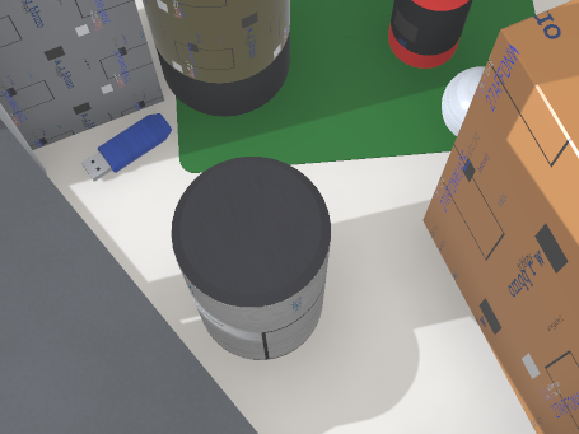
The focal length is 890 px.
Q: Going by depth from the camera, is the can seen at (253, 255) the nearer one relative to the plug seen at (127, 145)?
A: yes
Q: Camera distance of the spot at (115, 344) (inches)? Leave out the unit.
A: 8.8
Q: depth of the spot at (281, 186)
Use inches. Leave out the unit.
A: 14.5
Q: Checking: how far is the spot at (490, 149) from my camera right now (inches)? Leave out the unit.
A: 14.1
